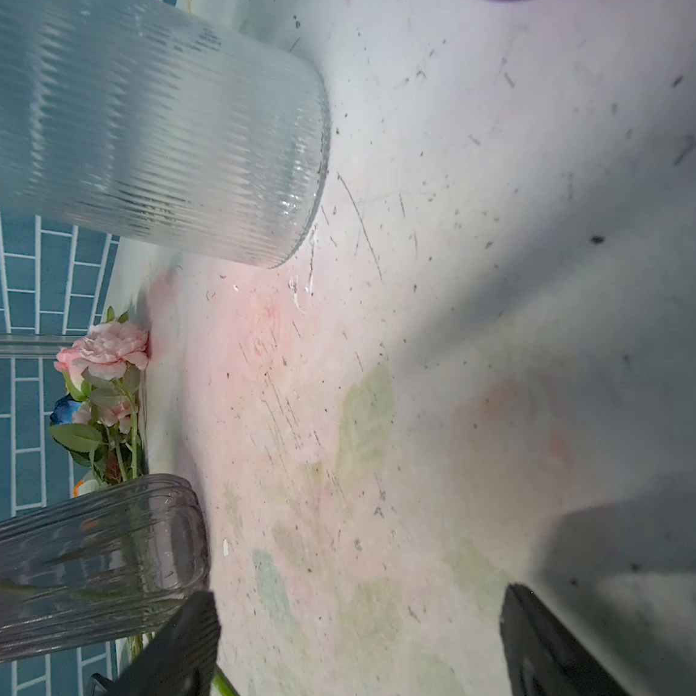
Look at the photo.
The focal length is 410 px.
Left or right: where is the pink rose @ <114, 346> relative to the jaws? left
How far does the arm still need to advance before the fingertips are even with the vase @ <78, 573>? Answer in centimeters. approx. 11.9 centimetres
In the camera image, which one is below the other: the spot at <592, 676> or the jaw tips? the spot at <592, 676>
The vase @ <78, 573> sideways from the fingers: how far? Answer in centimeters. 17.7 centimetres left
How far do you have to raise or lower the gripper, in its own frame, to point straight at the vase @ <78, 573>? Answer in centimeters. 14.2 centimetres down
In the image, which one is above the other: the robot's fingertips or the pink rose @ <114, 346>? the pink rose @ <114, 346>
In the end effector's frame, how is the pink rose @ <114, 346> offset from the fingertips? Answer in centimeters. 23.8 centimetres left, 7.8 centimetres down, 31.5 centimetres forward
